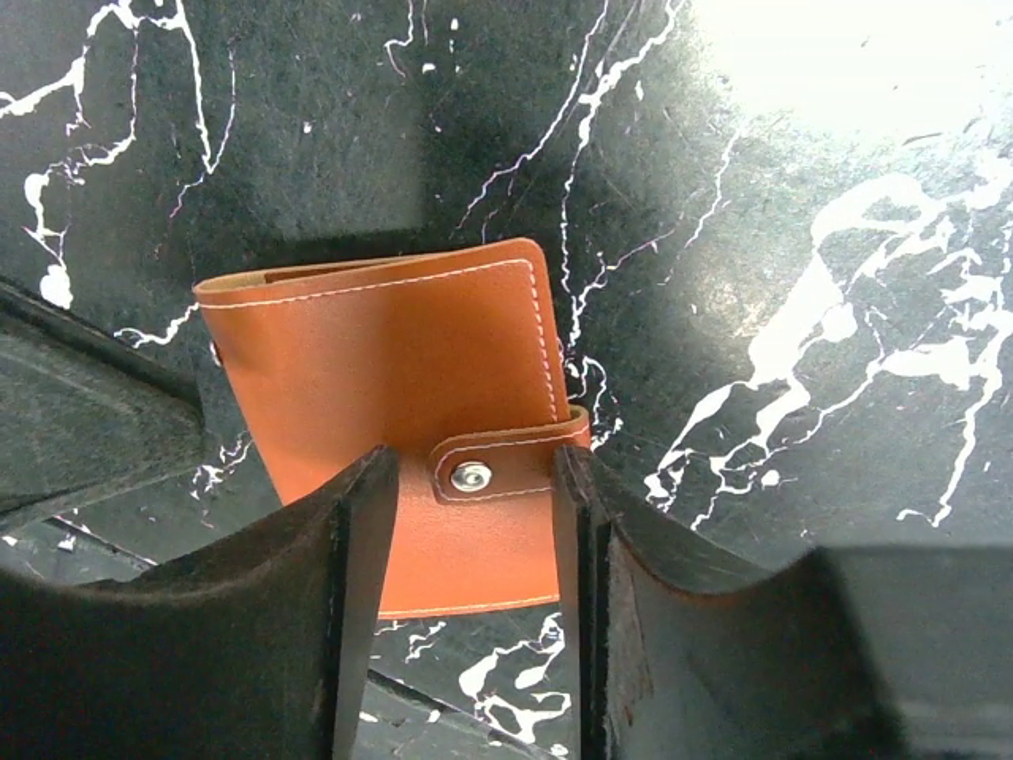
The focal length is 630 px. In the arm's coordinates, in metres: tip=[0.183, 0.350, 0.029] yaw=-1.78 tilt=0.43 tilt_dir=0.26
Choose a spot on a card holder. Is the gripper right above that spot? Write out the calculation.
Card holder: pixel (420, 355)
Going straight down, the gripper lands at: (473, 456)
Error right in the picture ≈ -0.011 m
Error up in the picture ≈ 0.026 m
Picture right, in the arm's axes = (cos(yaw), sin(yaw)) = (cos(-1.78), sin(-1.78)) = (-0.208, -0.978)
Picture up, in the arm's axes = (-sin(yaw), cos(yaw)) = (0.978, -0.208)
Move = error right × picture right + error up × picture up = -0.011 × (-0.208, -0.978) + 0.026 × (0.978, -0.208) = (0.028, 0.005) m
Goal = tip + move = (0.183, 0.350) + (0.028, 0.005) = (0.211, 0.355) m
Distance to move = √(0.028² + 0.005²) = 0.028 m
Lined up (within 0.02 m)? 0.028 ≥ 0.02, so no
